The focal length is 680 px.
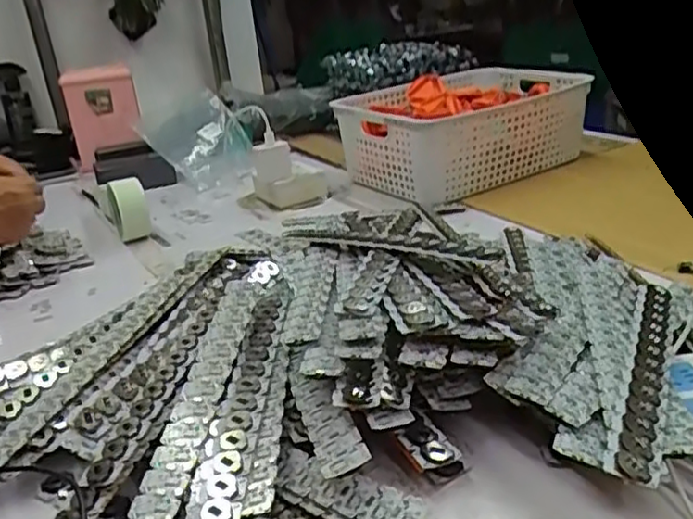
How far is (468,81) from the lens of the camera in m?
1.138

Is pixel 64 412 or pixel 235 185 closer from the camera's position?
pixel 64 412

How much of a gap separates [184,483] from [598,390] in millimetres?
275

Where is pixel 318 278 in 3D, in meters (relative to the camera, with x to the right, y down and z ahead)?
(-0.024, 0.016, 0.573)

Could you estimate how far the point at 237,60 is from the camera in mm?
1482

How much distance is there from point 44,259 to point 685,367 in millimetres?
758

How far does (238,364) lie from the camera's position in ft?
1.656

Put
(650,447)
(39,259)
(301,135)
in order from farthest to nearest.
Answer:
(301,135), (39,259), (650,447)

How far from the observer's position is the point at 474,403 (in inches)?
19.51

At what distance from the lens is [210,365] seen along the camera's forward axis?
505 millimetres

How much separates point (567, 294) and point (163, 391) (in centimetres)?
33.0

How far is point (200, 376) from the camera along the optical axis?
0.497 metres

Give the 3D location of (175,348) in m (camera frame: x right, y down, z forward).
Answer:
(-0.133, 0.069, 0.528)

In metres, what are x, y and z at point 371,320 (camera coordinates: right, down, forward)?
(0.017, 0.042, 0.469)

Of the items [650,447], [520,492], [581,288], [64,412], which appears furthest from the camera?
[581,288]

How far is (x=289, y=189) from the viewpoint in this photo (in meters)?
1.013

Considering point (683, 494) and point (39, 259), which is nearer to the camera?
point (683, 494)

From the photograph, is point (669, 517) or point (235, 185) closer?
point (669, 517)

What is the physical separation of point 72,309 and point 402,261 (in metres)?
0.410

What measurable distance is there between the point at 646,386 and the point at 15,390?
0.471 m

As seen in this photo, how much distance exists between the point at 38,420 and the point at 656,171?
0.937m

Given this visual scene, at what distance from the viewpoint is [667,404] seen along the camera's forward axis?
16.98 inches

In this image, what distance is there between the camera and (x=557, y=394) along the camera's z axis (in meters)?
0.440
